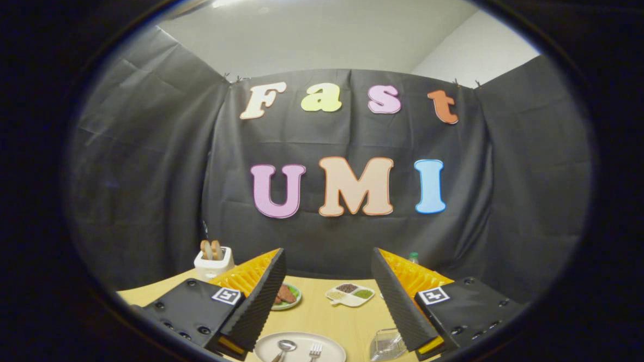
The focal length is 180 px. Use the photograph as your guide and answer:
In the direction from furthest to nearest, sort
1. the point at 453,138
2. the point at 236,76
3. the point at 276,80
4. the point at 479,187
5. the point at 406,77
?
the point at 236,76 → the point at 276,80 → the point at 406,77 → the point at 453,138 → the point at 479,187

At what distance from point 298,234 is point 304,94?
0.904 m

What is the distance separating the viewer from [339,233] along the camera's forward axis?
0.810m

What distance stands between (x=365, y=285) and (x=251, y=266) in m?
0.729

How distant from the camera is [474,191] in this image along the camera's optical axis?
2.293ft

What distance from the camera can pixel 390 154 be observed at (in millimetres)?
838

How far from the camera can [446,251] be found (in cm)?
69.6

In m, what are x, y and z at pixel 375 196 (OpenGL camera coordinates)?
(0.251, -0.084, -0.812)

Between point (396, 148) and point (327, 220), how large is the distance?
1.772 feet

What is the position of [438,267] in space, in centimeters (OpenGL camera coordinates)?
(60.7, -53.2, -69.1)

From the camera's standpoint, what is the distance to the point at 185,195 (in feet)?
2.742

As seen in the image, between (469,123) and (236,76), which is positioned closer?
(469,123)

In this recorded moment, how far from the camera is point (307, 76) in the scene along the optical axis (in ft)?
3.222

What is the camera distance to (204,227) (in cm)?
91.1

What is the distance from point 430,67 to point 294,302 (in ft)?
8.856

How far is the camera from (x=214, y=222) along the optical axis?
90.0cm

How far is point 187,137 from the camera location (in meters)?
0.839

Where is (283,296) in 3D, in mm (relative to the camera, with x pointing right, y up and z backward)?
(-147, -467, -495)

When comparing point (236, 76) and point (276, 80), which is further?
point (236, 76)

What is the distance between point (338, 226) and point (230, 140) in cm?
84.5

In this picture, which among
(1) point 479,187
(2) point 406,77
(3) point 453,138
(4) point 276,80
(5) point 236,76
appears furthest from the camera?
(5) point 236,76

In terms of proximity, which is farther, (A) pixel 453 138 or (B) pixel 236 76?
(B) pixel 236 76

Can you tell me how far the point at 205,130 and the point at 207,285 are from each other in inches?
48.07
